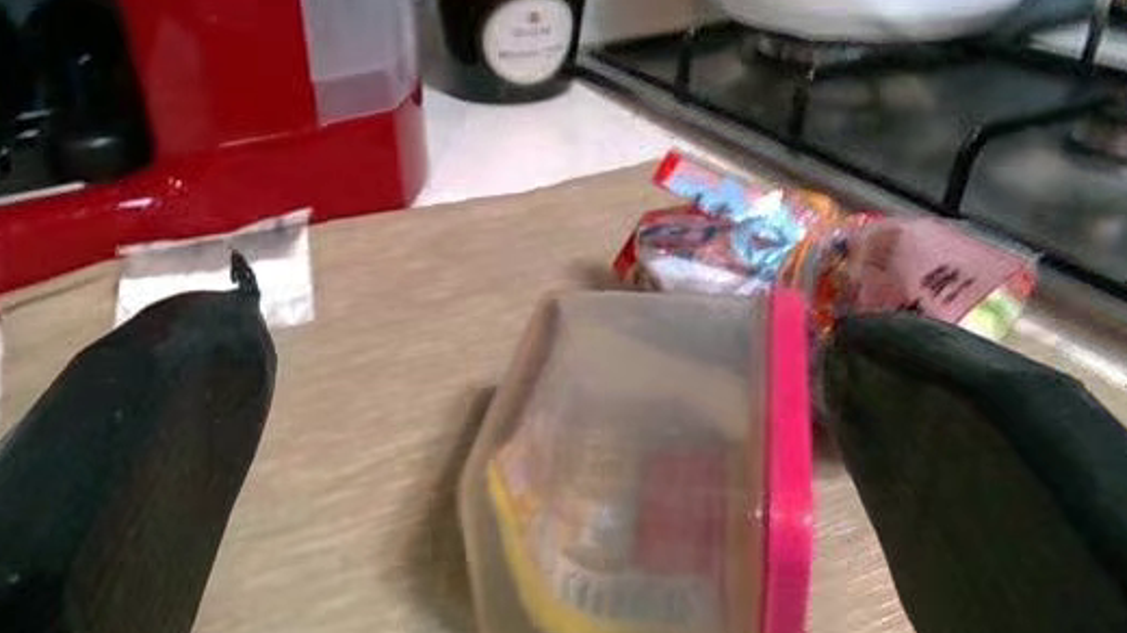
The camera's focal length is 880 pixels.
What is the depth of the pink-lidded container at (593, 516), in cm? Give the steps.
True size ≈ 7.0 cm
Edges: (462, 518), (811, 514)
Apparent size = √((811 - 462)² + (518 - 514)²) = 349 px
Depth = focal length × true size / apparent size = 880 × 7.0 / 349 = 17.7 cm
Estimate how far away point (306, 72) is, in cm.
36.2
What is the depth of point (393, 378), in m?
0.30
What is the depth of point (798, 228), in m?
0.28
